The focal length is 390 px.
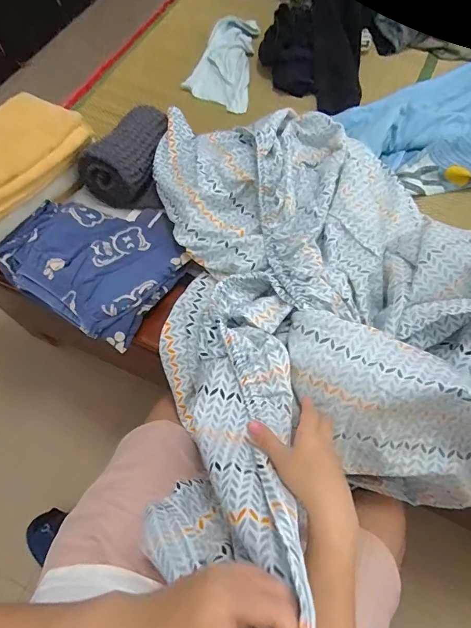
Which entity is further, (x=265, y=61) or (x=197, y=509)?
(x=265, y=61)

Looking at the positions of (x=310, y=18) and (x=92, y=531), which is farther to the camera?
(x=310, y=18)

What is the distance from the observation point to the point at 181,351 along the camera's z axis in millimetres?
608

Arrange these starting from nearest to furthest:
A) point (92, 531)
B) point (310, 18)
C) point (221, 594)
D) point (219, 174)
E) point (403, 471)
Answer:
1. point (221, 594)
2. point (92, 531)
3. point (403, 471)
4. point (219, 174)
5. point (310, 18)

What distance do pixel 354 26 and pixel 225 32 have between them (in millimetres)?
334

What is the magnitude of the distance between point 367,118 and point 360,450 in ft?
2.25

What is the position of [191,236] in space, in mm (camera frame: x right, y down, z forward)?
(-70, -123, 624)

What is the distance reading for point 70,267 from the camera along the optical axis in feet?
2.08

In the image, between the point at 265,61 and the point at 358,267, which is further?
the point at 265,61

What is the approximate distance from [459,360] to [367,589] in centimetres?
31.2

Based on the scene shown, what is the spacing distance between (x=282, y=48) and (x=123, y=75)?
39.1cm

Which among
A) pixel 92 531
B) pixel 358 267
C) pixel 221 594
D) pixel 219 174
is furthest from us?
pixel 219 174

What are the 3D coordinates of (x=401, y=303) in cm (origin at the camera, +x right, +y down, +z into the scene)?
(22.1, -1.4, 52.6)

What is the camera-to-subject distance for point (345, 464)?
512 millimetres

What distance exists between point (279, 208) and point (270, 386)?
10.99 inches

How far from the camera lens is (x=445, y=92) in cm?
87.6

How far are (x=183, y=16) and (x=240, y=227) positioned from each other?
84.0cm

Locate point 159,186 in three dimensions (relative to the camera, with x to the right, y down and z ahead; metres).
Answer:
(-0.135, -0.224, 0.693)

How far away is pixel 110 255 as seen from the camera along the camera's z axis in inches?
25.49

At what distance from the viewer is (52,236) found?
661 mm

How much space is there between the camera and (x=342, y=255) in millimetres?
598

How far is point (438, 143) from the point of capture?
0.77m

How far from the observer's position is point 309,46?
871 mm
